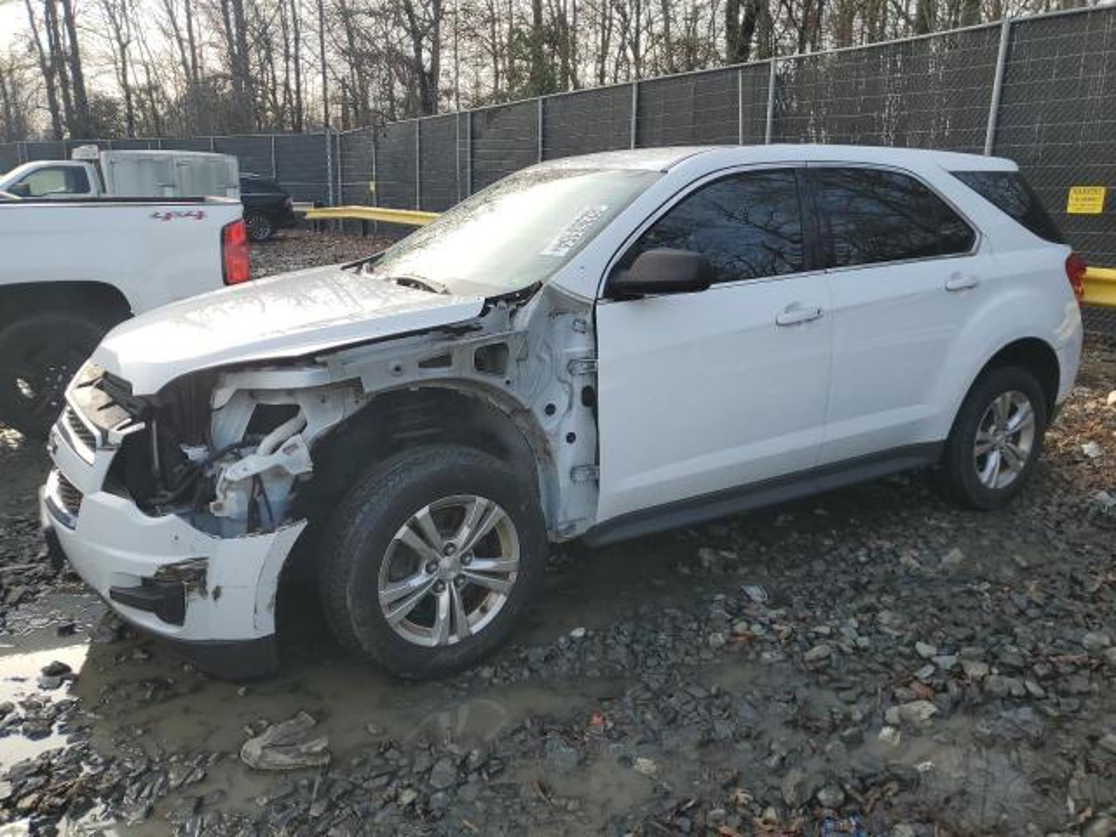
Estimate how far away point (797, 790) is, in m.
2.604
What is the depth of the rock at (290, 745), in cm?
275.2
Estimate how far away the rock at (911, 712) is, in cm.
296.9
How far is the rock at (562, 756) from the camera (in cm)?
275.6
